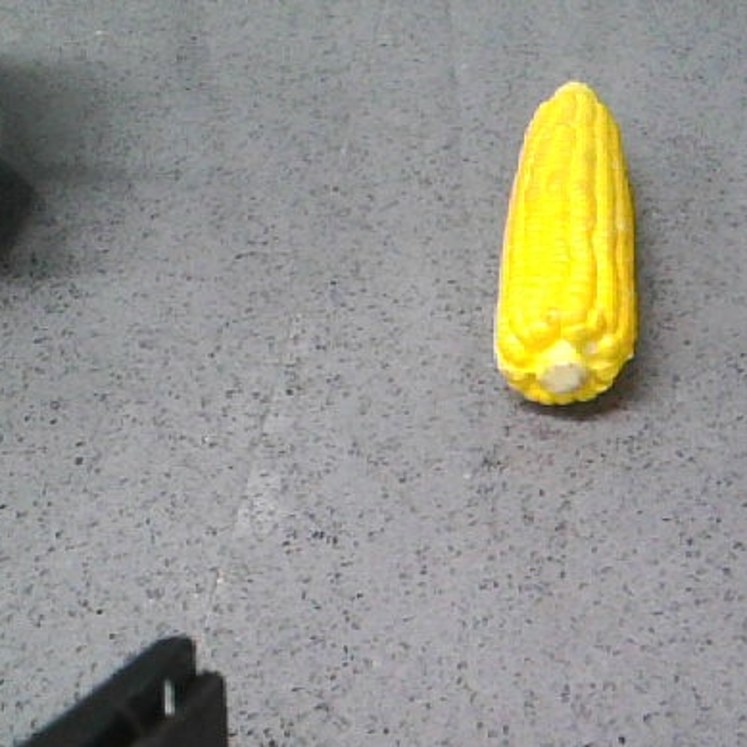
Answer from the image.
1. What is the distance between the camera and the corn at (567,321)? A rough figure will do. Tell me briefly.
The corn at (567,321) lies at roughly 31 centimeters from the camera.
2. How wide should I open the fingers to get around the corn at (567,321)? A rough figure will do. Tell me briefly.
The breadth of the corn at (567,321) is about 5 centimeters.
